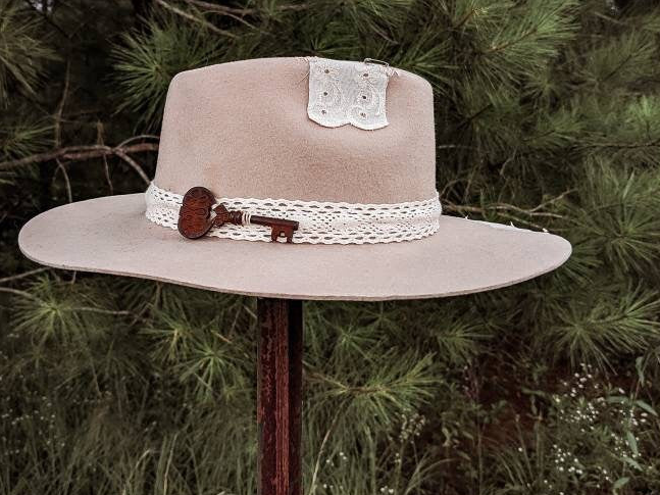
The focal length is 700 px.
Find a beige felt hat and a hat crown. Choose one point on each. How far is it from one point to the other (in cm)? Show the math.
Beige felt hat: pixel (295, 193), depth ≈ 45.1 cm
Hat crown: pixel (288, 144), depth ≈ 44.9 cm
Offset across the image ≈ 3.2 cm
Depth offset = 45.1 − 44.9 = 0.2 cm
Total distance = √(offset across the image² + depth offset²) = √(3.2² + 0.2²) = 3.2 cm
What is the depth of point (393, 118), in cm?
48.1
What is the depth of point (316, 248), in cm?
44.7
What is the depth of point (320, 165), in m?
0.45
